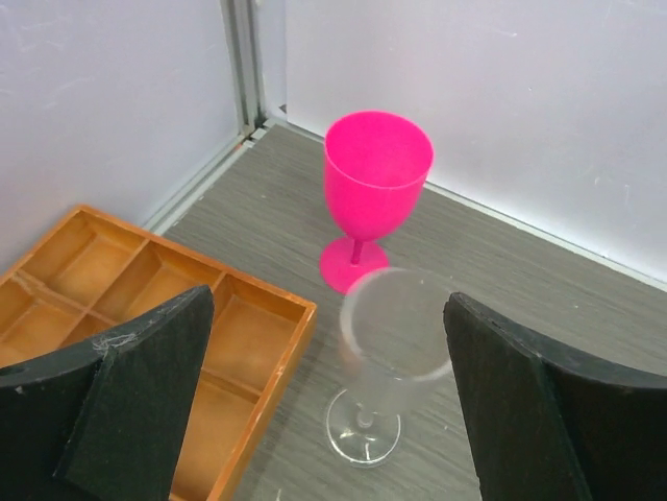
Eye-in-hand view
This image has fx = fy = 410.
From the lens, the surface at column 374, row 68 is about 0.46 m away.
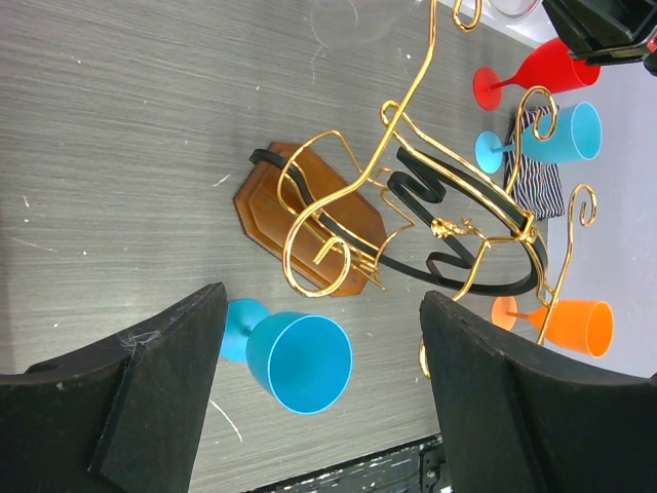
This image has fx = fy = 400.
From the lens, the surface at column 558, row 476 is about 0.07 m away.
